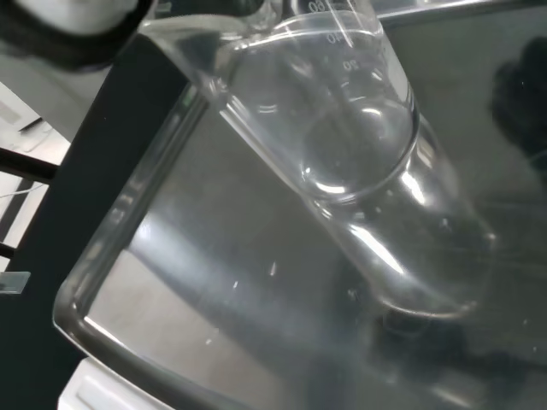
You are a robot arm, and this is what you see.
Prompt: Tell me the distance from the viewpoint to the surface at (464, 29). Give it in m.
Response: around 0.182 m

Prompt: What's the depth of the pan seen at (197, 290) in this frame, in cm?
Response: around 17.9 cm

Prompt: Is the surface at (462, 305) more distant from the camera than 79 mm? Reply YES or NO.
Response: YES

